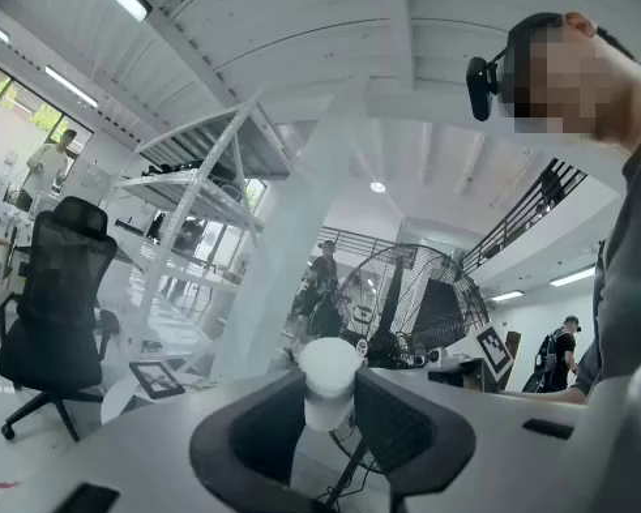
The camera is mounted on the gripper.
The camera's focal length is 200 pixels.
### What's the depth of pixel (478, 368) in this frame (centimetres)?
16.1

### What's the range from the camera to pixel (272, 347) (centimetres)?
106.7

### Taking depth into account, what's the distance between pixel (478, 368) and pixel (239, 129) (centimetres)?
138.5

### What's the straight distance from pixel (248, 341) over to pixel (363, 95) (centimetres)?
183.3

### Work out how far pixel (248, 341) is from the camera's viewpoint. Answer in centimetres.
91.2

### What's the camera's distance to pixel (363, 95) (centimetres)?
127.5

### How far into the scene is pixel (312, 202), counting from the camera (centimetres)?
110.1

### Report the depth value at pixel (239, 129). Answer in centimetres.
102.1

